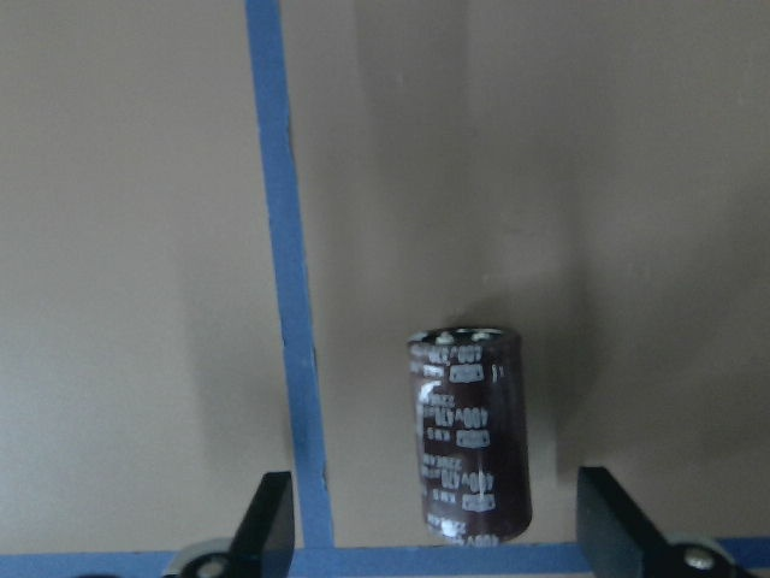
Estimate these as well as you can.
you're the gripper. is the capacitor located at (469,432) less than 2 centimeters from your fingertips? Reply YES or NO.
NO.
